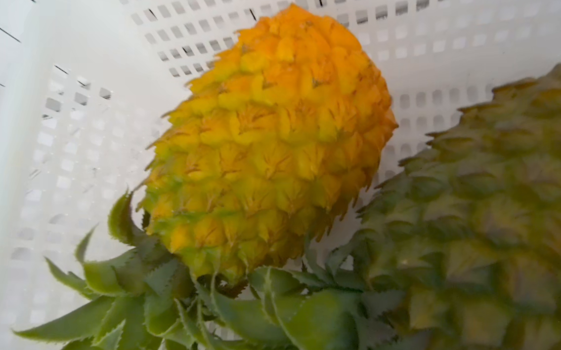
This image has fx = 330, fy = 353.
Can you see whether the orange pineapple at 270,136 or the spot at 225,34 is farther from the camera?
spot at 225,34
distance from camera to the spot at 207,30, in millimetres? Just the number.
233
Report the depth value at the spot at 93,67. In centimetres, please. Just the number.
24.4
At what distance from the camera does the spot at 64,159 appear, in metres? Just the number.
0.226
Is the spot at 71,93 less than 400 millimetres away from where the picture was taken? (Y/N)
Y.
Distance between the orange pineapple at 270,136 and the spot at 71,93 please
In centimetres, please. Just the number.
17.1
